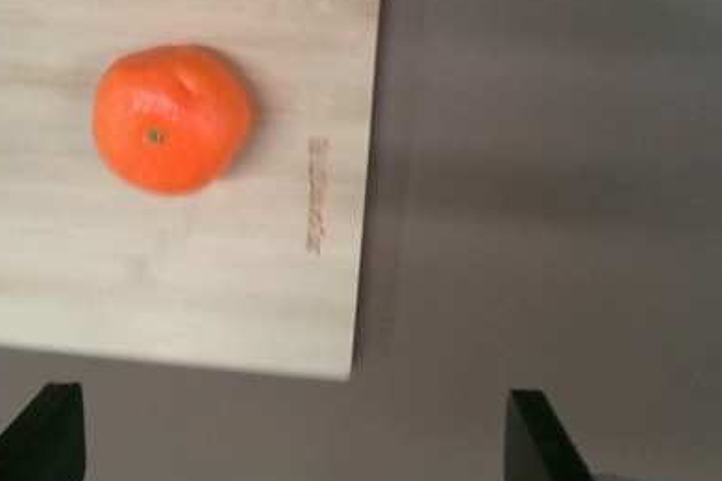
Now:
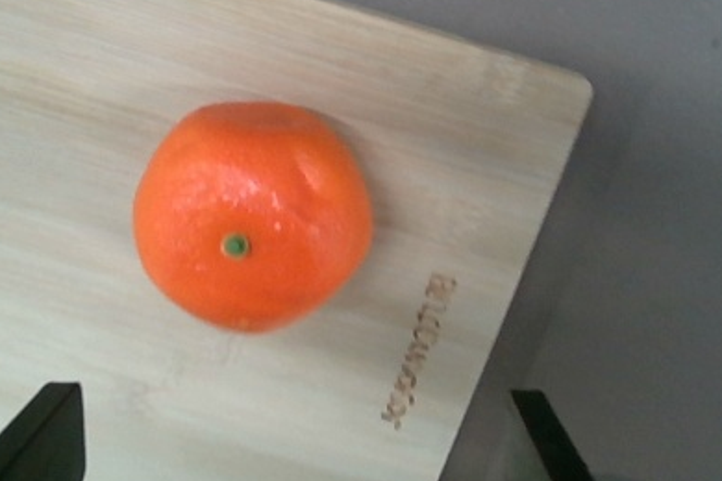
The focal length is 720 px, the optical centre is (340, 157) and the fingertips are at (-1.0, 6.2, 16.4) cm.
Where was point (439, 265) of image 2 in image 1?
[313, 132]
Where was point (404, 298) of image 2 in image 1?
[297, 160]
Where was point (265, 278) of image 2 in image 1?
[177, 153]
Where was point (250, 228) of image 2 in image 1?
[158, 123]
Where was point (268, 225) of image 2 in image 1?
[167, 119]
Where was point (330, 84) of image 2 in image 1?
[206, 25]
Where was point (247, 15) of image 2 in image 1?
out of view
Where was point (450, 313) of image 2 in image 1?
[330, 164]
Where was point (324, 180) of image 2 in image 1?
[197, 84]
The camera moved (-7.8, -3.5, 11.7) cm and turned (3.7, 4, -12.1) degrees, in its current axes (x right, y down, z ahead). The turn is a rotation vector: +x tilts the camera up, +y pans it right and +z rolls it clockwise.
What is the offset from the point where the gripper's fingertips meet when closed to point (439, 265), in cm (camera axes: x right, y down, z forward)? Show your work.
Same point in image 1: (313, 132)
Lens distortion: small
Corrected for the turn = (313, 132) rotated by (-3.7, -4, 12.1) degrees = (264, 168)
Parallax in x = 264 − 439 = -175 px
Pixels from centre = 264 − 340 = -76 px
Depth = (focal length × move right − pixels from centre × move ahead) / parallax = (720 × (-7.8) − (-76) × 11.7) / (-175) = (-5616 − (-889.2)) / (-175) = -4726.8 / (-175) = 27.0 cm
Right of the camera = (x − centre x) × depth / focal length = (439 − 340) × 27.0 / 720 = 3.7 cm
Down from the camera = (y − centre y) × depth / focal length = (265 − 157) × 27.0 / 720 = 4.0 cm
Offset = (right, down, depth) − fingertips = (3.7, 4.0, 27.0) − (-1.0, 6.2, 16.4) = (4.7, -2.2, 10.6) cm
If I closed now, would that point be between the fingertips? no
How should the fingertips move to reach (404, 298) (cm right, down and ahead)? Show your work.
Same point in image 1: (297, 160)
Lens distortion: small
Corrected for the turn = (297, 160) rotated by (-3.7, -4, 12.1) degrees = (242, 192)
Parallax in x = 242 − 404 = -162 px
Pixels from centre = 242 − 340 = -98 px
Depth = (focal length × move right − pixels from centre × move ahead) / parallax = (720 × (-7.8) − (-98) × 11.7) / (-162) = (-5616 − (-1146.6)) / (-162) = -4469.4 / (-162) = 27.6 cm
Right of the camera = (x − centre x) × depth / focal length = (404 − 340) × 27.6 / 720 = 2.5 cm
Down from the camera = (y − centre y) × depth / focal length = (298 − 157) × 27.6 / 720 = 5.4 cm
Offset = (right, down, depth) − fingertips = (2.5, 5.4, 27.6) − (-1.0, 6.2, 16.4) = (3.5, -0.8, 11.2) cm
If I closed now, would that point be between the fingertips? no
